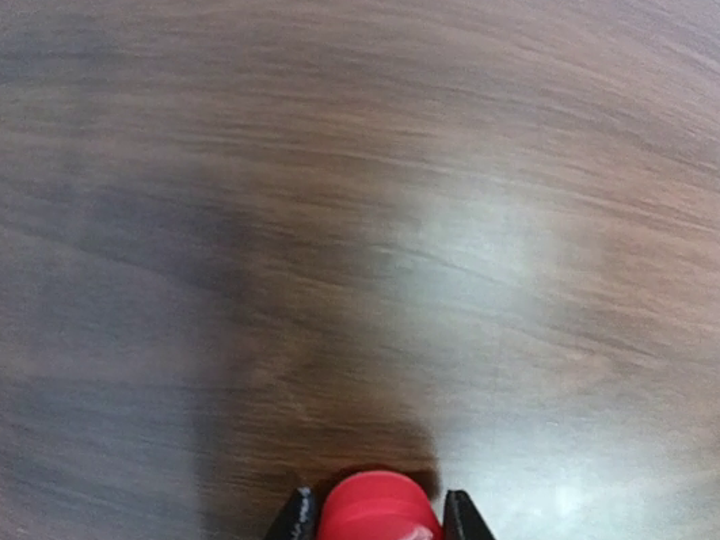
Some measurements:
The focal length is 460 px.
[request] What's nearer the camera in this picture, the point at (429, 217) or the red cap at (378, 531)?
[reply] The red cap at (378, 531), by the look of it.
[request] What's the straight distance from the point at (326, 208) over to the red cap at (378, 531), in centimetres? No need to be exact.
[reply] They're about 7 cm apart.
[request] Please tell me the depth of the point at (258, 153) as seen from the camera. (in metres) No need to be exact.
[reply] 0.09 m.
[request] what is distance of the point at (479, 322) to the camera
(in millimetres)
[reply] It's 99 mm away.
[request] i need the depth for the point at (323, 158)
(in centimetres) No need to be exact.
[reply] Looks like 10 cm.
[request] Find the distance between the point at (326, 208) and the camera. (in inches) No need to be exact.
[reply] Depth: 4 in.
